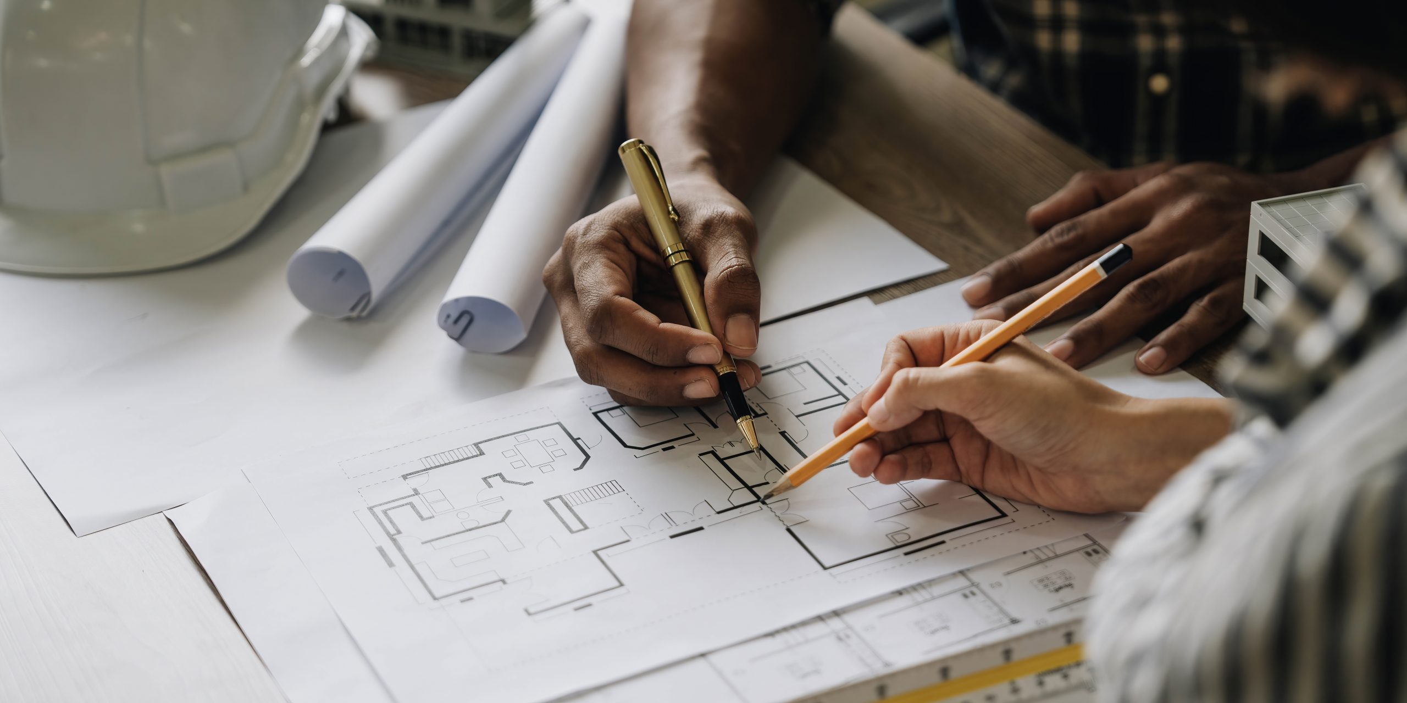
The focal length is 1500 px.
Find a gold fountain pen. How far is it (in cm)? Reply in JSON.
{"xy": [682, 269], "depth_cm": 65.2}
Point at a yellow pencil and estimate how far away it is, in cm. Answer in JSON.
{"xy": [963, 357], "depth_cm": 59.2}
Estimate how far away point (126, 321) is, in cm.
70.1
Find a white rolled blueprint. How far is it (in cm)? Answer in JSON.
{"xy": [541, 200], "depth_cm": 72.9}
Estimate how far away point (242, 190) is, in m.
0.769
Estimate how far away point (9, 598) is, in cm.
56.3
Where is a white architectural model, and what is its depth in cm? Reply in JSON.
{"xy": [1288, 242], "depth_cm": 60.6}
